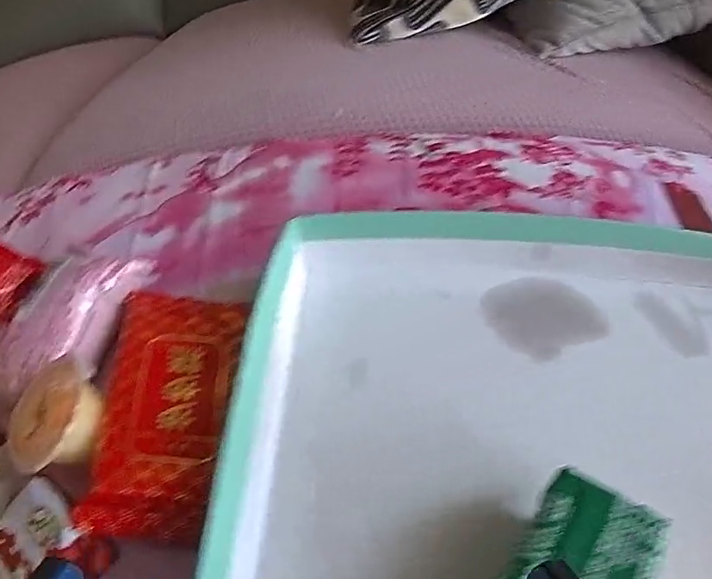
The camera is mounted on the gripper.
[request] what is distance of the surface at (633,549) to the camera
In millimeters, please. No need to be exact.
[reply] ~122 millimetres
[request] What's the distance to the surface at (513,62) from the camera position (millimeters)? No need to be exact.
[reply] ~427 millimetres
[request] Which is nearer to the camera, would you say: the surface at (96,538) or the surface at (185,247)?
[reply] The surface at (96,538)
[request] Compute the depth of the surface at (295,311) in camera coordinates. In millimeters, please. No need to be exact.
[reply] ~233 millimetres
[request] Please give distance of the surface at (96,538) from the surface at (334,472). In millimeters, please. No need to be exact.
[reply] ~87 millimetres
[request] Give me the range from the camera to the surface at (628,400). In millimeters, please. No need to be exact.
[reply] ~191 millimetres
[request] How far from the camera would you say the surface at (334,472) is (millimeters)? No need to be exact.
[reply] ~177 millimetres
